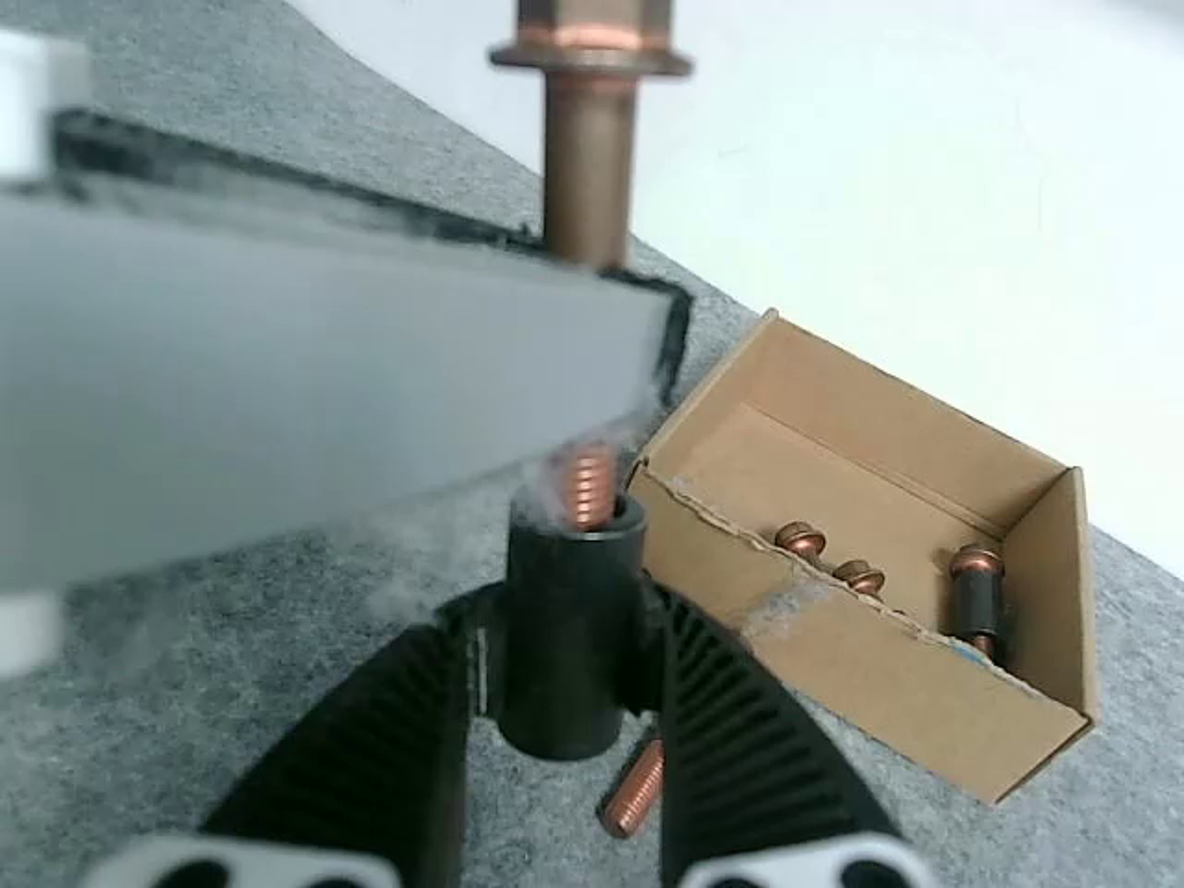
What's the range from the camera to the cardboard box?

~39.7 cm

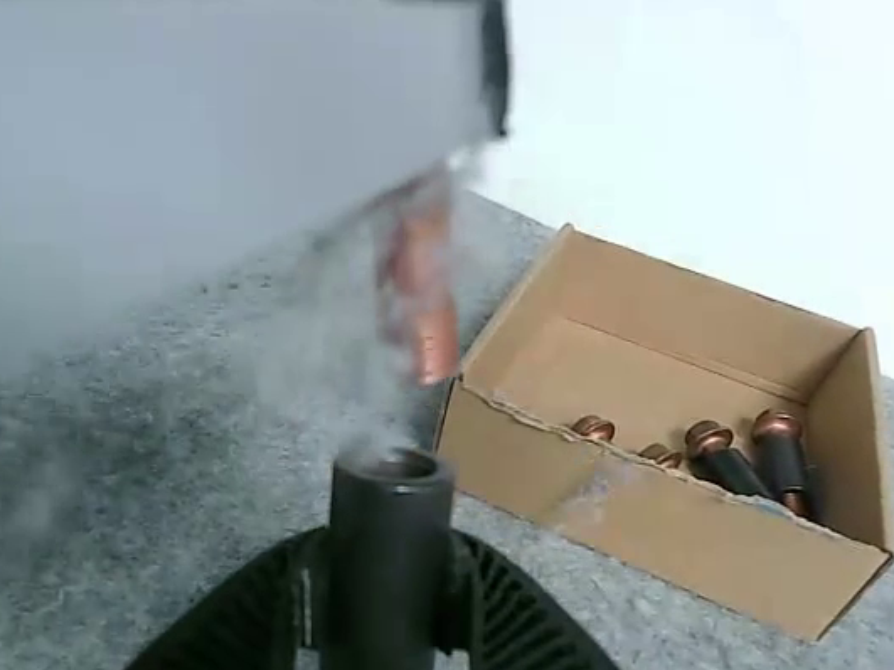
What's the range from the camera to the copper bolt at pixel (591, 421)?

~30.9 cm

